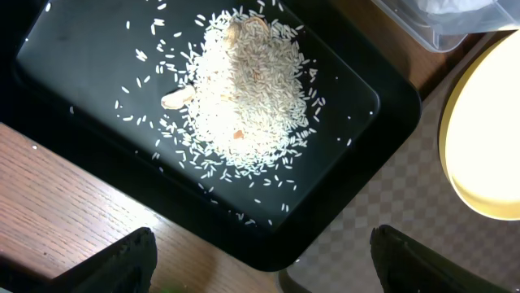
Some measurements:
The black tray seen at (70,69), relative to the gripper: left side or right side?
left
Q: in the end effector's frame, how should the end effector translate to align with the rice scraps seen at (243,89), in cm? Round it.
1 left and 2 up
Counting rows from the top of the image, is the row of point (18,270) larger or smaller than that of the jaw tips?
larger
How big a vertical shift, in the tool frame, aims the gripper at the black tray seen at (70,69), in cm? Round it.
4 up
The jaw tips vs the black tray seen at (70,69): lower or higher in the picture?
lower
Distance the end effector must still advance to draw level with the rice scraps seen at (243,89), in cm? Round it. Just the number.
14
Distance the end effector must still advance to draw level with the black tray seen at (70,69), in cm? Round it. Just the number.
13
